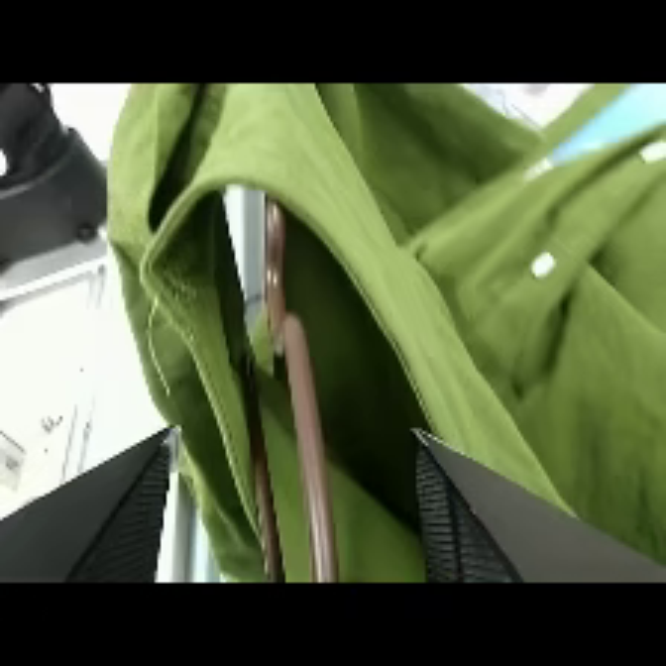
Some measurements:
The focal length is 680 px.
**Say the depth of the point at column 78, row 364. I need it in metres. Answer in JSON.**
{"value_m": 0.578}

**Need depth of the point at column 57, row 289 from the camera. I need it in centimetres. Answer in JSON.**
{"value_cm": 65.9}

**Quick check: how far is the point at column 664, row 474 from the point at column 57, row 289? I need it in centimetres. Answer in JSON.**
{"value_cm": 54.0}

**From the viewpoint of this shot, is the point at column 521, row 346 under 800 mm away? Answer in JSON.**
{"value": true}

